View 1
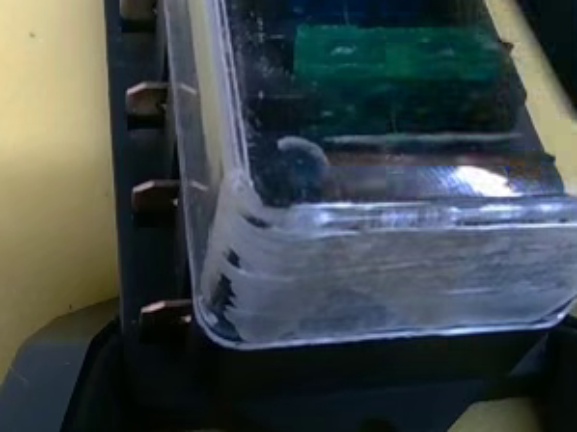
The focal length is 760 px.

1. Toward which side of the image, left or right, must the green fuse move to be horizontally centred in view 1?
Left.
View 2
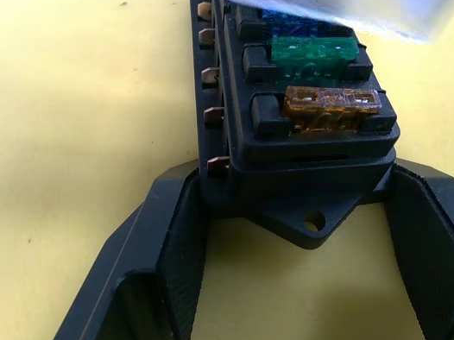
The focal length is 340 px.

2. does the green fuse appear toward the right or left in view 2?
Right.
